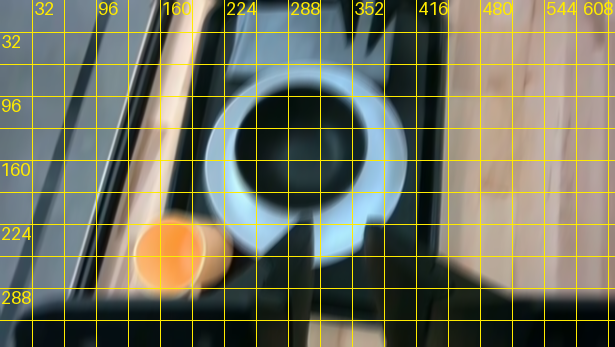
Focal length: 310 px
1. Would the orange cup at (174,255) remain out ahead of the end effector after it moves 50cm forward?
no
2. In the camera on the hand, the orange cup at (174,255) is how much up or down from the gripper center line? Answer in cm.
down 16.9cm
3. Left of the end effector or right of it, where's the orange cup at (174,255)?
left
